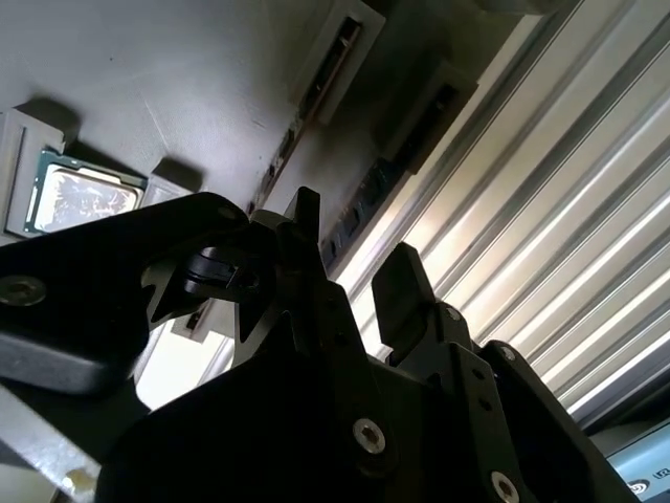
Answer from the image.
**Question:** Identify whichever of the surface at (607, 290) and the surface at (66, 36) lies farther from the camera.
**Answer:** The surface at (607, 290).

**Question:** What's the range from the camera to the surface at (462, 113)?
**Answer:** 16.2 centimeters.

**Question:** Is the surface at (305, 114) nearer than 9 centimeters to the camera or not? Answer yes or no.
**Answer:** No.

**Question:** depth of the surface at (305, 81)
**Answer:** 13.5 centimeters.

